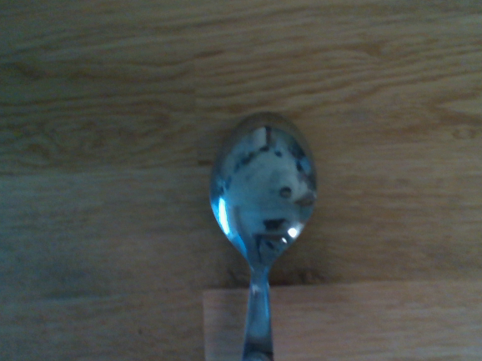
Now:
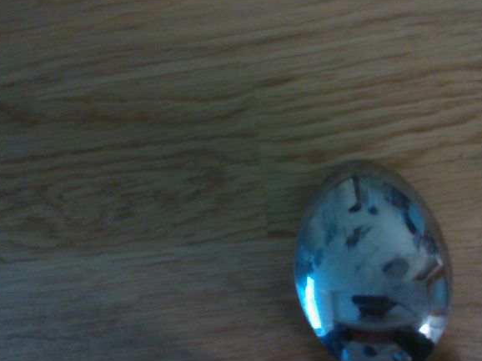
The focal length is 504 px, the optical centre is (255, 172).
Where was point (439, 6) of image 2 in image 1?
[332, 2]
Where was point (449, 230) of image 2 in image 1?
[326, 163]
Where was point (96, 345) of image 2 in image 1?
[73, 233]
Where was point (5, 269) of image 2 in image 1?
[13, 179]
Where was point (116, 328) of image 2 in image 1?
[87, 222]
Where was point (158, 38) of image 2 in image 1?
[127, 21]
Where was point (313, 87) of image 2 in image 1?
[236, 59]
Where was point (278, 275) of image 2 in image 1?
[203, 191]
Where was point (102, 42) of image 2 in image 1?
[87, 22]
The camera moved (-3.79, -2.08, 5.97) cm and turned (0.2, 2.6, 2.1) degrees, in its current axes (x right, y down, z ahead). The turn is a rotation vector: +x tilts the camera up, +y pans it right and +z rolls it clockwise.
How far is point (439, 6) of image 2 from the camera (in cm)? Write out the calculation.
In image 1: (332, 2)
Lens distortion: small
With the camera's turn undone = (332, 2) rotated by (-0.2, -2.6, -2.1) degrees = (302, 3)
Disparity in x = 302 − 439 = -137 px
Pixels from centre = 302 − 255 = 47 px
Depth = (focal length × move right − pixels from centre × move ahead) / disparity = (504 × (-3.79) − 47 × 5.97) / (-137) = (-1910.16 − 280.59) / (-137) = -2190.75 / (-137) = 16.0 cm
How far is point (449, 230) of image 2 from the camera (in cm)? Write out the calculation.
In image 1: (326, 163)
Lens distortion: small
With the camera's turn undone = (326, 163) rotated by (-0.2, -2.6, -2.1) degrees = (302, 163)
Disparity in x = 302 − 449 = -147 px
Pixels from centre = 302 − 255 = 47 px
Depth = (focal length × move right − pixels from centre × move ahead) / disparity = (504 × (-3.79) − 47 × 5.97) / (-147) = (-1910.16 − 280.59) / (-147) = -2190.75 / (-147) = 14.9 cm
